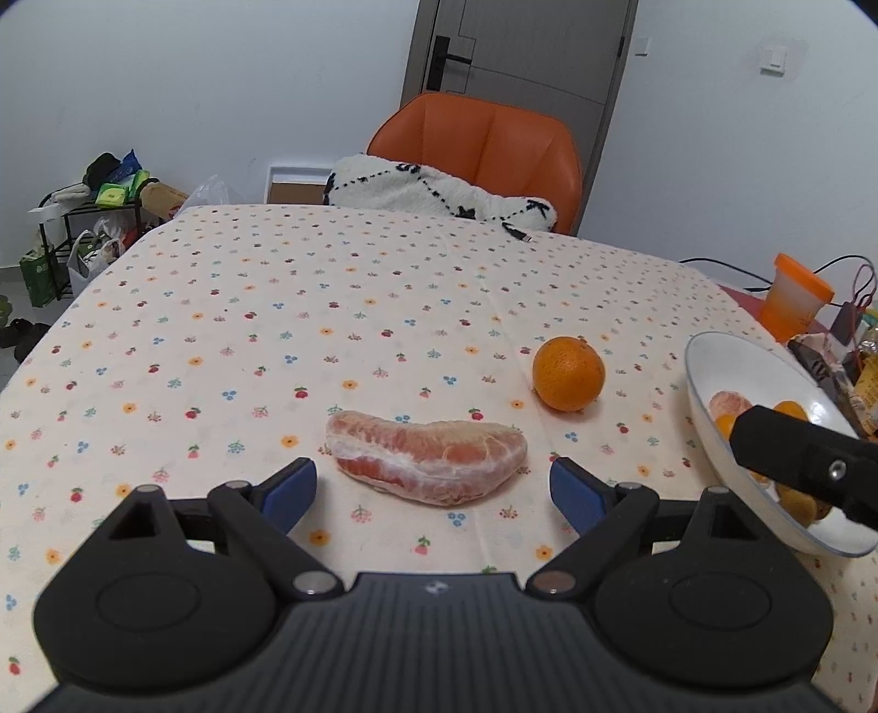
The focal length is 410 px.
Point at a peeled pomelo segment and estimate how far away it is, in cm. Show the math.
Pixel: (428, 458)
Endpoints: (328, 452), (520, 469)
Size in the image = sqrt((520 - 328)**2 + (469 - 452)**2) = 193 px
True size ~ 8.0 cm
Depth = focal length * true size / size in the image = 410 * 8.0 / 193 = 17.0 cm
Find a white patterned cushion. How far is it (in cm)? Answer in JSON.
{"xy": [434, 192], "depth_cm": 75.2}
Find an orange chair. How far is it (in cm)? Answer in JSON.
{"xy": [489, 148], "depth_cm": 82.4}
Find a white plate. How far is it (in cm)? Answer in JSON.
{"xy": [769, 379], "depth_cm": 25.3}
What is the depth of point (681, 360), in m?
0.293
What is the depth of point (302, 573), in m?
0.062
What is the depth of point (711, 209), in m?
0.958
